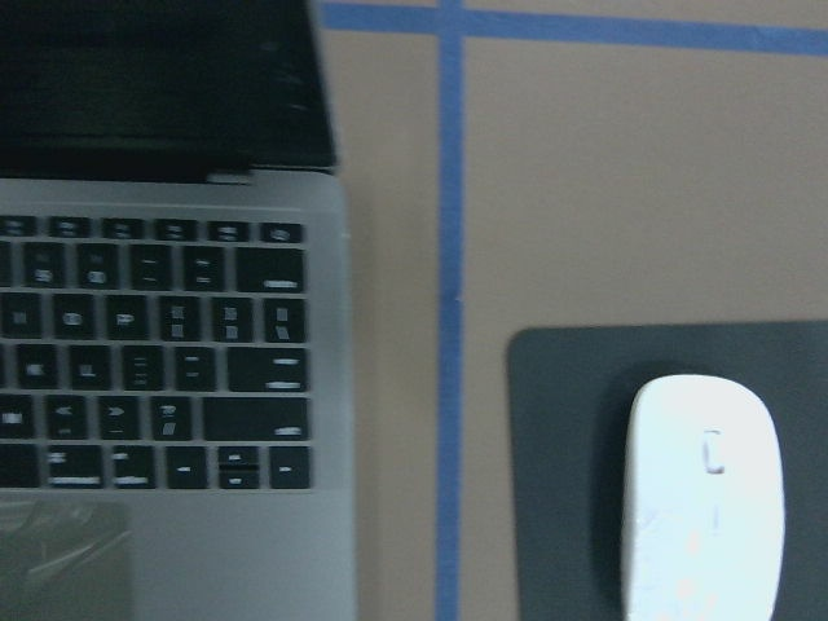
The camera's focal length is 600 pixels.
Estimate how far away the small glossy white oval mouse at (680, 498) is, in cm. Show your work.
Physical span ≈ 6.0 cm
Edge pixels: (625, 498), (783, 498)
Span in the image = 783 - 625 = 158 px
Depth = focal length · physical span / span in the image = 600 · 6.0 / 158 = 22.8 cm
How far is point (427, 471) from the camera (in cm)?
24.0
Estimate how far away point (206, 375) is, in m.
0.223
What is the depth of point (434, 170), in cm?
23.1
